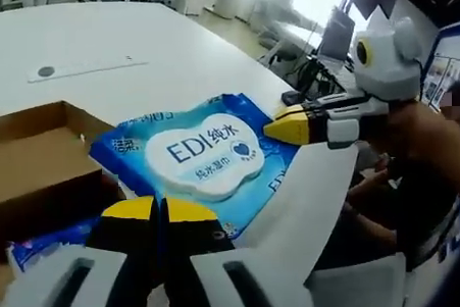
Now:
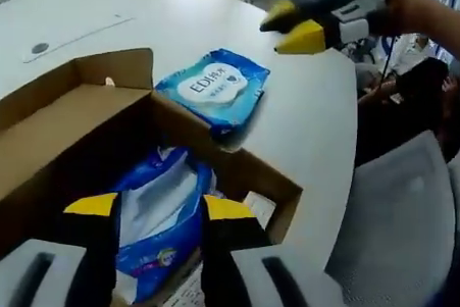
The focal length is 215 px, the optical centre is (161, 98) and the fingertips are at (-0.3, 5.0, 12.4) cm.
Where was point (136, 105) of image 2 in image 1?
[88, 176]
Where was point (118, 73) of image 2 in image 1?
[88, 136]
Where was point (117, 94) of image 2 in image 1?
[82, 156]
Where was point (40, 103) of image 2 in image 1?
[25, 132]
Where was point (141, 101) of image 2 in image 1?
[92, 173]
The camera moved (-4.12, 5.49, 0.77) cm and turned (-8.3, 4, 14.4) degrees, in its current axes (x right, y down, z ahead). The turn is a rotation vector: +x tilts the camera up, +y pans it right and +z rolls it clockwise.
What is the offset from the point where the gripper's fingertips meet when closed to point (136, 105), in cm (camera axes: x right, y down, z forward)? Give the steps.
Match in image 1: (88, 176)
Lens distortion: too large to triangulate
Depth: about 18.0 cm
Right of the camera = (x - centre x) * depth / focal length = (136 - 161) * 18.0 / 215 = -2.1 cm
Down from the camera = (y - centre y) * depth / focal length = (105 - 98) * 18.0 / 215 = 0.6 cm
From the fingertips = (right, down, depth) - fingertips = (-2.1, 0.6, 18.0) - (-0.3, 5.0, 12.4) = (-1.8, -4.4, 5.6) cm
Is that point where the fingertips would close? no
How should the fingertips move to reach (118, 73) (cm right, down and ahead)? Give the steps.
Match in image 1: (88, 136)
Lens distortion: small
Without the rotation = (88, 136) rotated by (8.3, -4, -14.4) degrees = (81, 124)
Parallax in y = 124 - 73 = 51 px
Pixels from centre = 124 - 98 = 26 px
Depth = (focal length * move down - pixels from centre * move ahead) / parallax = (215 * 5.49 - 26 * 0.77) / 51 = (1180.35 - 20.02) / 51 = 1160.33 / 51 = 22.8 cm
Right of the camera = (x - centre x) * depth / focal length = (118 - 161) * 22.8 / 215 = -4.6 cm
Down from the camera = (y - centre y) * depth / focal length = (73 - 98) * 22.8 / 215 = -2.7 cm
From the fingertips = (right, down, depth) - fingertips = (-4.6, -2.7, 22.8) - (-0.3, 5.0, 12.4) = (-4.3, -7.7, 10.4) cm
Is that point where the fingertips would close? no
